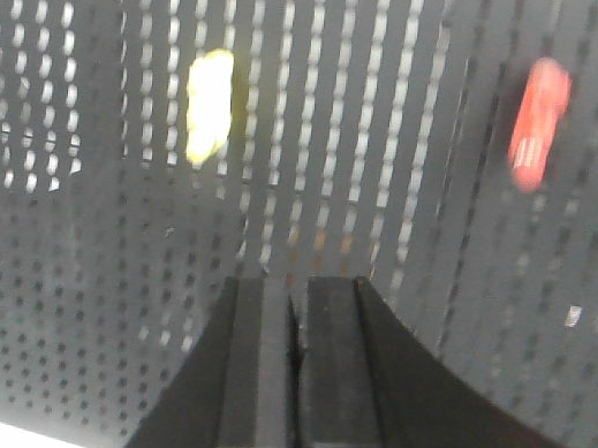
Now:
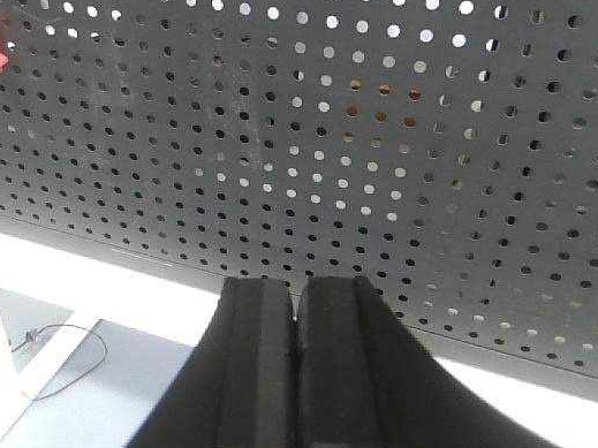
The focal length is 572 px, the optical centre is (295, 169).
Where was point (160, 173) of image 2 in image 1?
[106, 348]
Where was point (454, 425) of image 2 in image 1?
on the gripper
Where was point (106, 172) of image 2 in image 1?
[53, 347]
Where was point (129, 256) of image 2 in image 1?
[68, 430]
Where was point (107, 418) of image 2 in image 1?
out of view
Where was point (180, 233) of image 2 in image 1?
[122, 406]
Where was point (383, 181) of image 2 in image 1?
hidden
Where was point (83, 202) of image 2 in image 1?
[28, 376]
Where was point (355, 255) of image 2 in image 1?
hidden
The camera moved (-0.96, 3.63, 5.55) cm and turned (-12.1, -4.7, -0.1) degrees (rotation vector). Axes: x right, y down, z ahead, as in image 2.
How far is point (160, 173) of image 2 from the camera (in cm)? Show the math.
Same point in image 1: (106, 348)
Lens distortion: small
Corrected for the turn = (106, 348) rotated by (12.1, 4.7, 0.1) degrees = (163, 219)
Shift in y = 219 - 173 = 46 px
Pixels from centre = 219 - 169 = 50 px
Depth = (focal length · move down - pixels from centre · move ahead) / shift = (572 · 3.63 - 50 · 5.55) / 46 = (2076.36 - 277.5) / 46 = 1798.86 / 46 = 39.1 cm
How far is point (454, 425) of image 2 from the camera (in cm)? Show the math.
Same point in image 1: it moves with the camera, so can't triangulate
Estimated depth ≈ 6.8 cm
